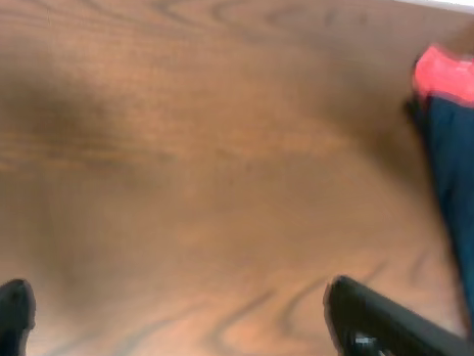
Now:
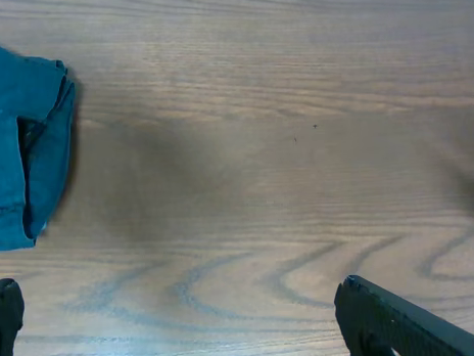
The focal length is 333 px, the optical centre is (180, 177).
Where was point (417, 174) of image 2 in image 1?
[338, 215]
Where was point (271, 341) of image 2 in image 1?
out of view
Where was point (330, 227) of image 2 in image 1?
[264, 276]
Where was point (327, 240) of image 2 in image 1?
[261, 290]
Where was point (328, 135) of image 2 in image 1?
[261, 177]
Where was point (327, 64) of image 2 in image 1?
[260, 101]
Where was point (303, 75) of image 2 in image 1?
[238, 111]
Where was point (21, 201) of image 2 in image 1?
out of view
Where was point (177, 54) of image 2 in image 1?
[104, 81]
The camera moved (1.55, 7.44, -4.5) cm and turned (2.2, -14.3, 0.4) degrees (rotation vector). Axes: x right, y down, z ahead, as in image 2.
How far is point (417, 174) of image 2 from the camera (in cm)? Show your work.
In image 1: (338, 215)
Lens distortion: small
With the camera's turn undone = (338, 215) rotated by (-2.2, 14.3, -0.4) degrees = (458, 234)
Disparity in y = 234 − 174 = 60 px
Pixels from centre = 234 − 177 = 57 px
Depth = (focal length × move down − pixels from centre × move ahead) ÷ disparity = (333 × 7.44 − 57 × (-4.5)) ÷ 60 = (2477.52 − (-256.5)) ÷ 60 = 2734.02 ÷ 60 = 45.6 cm
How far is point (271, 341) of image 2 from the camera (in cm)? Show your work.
In image 1: out of view, so can't triangulate
Depth by eye ≈ 36.7 cm
